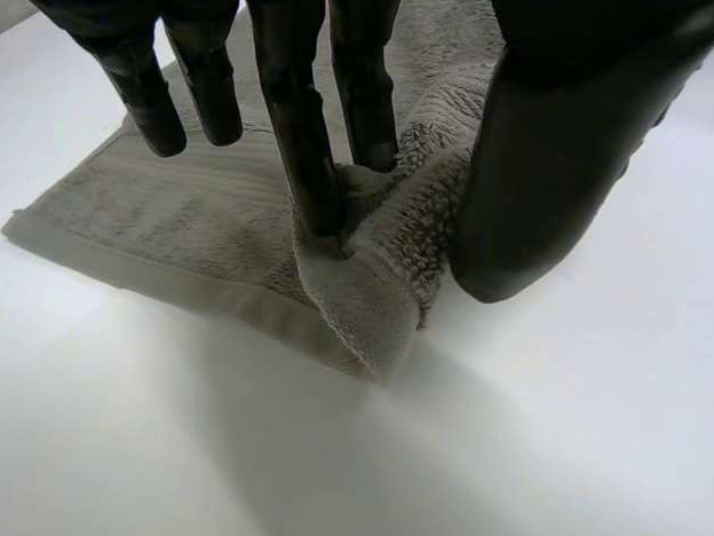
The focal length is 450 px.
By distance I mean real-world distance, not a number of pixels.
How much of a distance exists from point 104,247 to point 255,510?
0.17m

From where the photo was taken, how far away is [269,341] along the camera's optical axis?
18.8 cm

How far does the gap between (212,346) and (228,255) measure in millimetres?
49

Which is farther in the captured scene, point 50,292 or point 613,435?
point 50,292

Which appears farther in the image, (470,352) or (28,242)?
(28,242)

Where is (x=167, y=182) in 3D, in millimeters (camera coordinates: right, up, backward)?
(-112, 51, -266)

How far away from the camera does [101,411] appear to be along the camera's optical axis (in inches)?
7.36

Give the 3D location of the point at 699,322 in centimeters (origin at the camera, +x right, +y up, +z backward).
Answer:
(12.0, -1.9, -15.6)

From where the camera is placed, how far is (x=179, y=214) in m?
0.25

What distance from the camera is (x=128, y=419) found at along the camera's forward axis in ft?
0.60

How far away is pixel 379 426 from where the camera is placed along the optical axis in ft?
0.52

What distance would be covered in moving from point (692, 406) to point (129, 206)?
28.0 centimetres

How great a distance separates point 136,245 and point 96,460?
0.371ft

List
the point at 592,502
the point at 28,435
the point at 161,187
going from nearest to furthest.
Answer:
the point at 592,502 < the point at 28,435 < the point at 161,187

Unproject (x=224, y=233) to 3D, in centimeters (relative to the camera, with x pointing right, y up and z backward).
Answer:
(-6.8, 1.8, -23.2)

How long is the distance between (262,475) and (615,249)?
16.0 cm

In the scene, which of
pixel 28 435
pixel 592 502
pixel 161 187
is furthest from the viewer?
pixel 161 187

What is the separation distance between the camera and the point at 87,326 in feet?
0.71

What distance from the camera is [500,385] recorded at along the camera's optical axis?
0.16 meters

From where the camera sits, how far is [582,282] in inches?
6.86

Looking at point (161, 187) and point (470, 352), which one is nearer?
point (470, 352)

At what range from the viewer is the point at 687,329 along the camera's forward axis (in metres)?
0.16

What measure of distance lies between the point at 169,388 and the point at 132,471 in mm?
33
